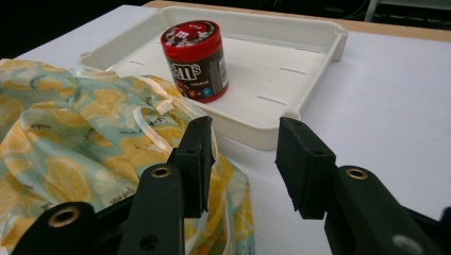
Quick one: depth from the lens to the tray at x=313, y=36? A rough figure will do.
32 cm.
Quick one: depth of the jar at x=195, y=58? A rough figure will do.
23 cm.
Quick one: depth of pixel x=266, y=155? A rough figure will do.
22 cm.
